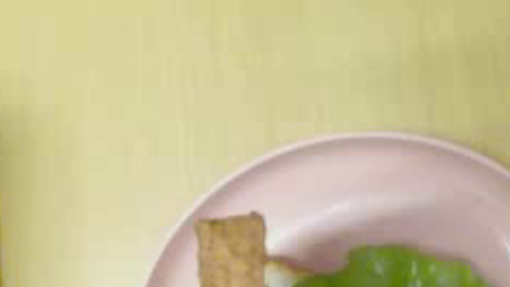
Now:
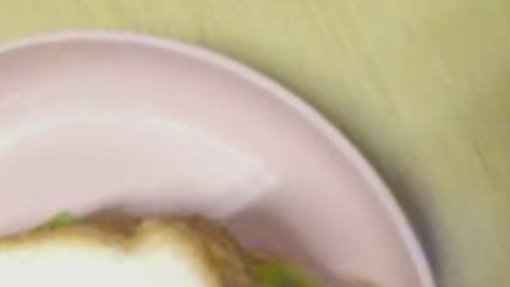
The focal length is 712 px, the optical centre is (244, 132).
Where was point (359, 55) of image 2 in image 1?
out of view
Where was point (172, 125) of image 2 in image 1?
[457, 210]
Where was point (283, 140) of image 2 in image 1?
out of view
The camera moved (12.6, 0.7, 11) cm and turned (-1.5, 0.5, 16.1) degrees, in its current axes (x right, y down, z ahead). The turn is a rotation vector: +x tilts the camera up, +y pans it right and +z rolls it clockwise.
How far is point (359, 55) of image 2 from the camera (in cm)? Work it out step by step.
Same point in image 1: out of view, so can't triangulate
Depth by eye ~ 22.2 cm
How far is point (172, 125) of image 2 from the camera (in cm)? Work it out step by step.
Same point in image 1: (457, 210)
Lens distortion: too large to triangulate
Depth by eye ~ 21.6 cm
